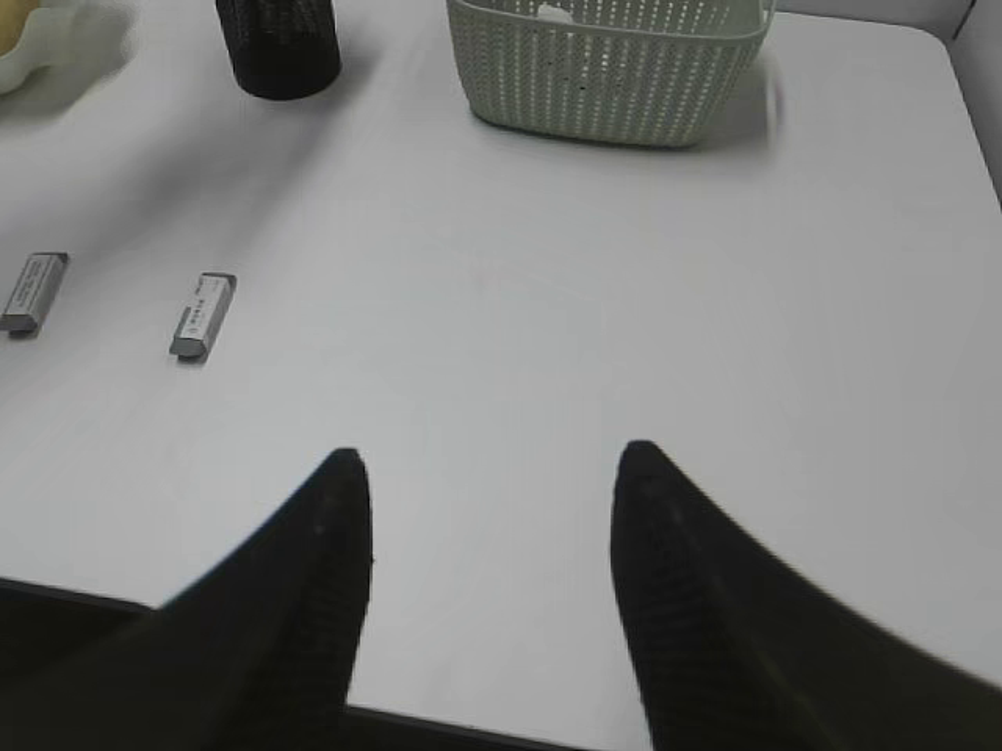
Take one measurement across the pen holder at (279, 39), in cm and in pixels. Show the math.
Physical size ≈ 7.2 cm
Edges: (229, 50), (338, 50)
Size in pixels = 338 − 229 = 109 px
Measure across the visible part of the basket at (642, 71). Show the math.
Physical size ≈ 17.6 cm
Edges: (459, 73), (741, 73)
Size in pixels = 741 − 459 = 282 px
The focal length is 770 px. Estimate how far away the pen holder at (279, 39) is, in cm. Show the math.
Distance from the camera = focal length × physical size ÷ size in pixels = 770 × 7.2 ÷ 109 = 50.9 cm
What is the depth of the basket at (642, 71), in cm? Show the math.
Distance from the camera = focal length × physical size ÷ size in pixels = 770 × 17.6 ÷ 282 = 48.1 cm
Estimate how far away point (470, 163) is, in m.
0.50
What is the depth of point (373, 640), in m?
0.32
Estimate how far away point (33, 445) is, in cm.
36.8
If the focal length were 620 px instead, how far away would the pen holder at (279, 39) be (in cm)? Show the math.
Distance from the camera = focal length × physical size ÷ size in pixels = 620 × 7.2 ÷ 109 = 41.0 cm
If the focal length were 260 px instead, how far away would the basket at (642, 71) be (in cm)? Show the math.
Distance from the camera = focal length × physical size ÷ size in pixels = 260 × 17.6 ÷ 282 = 16.2 cm
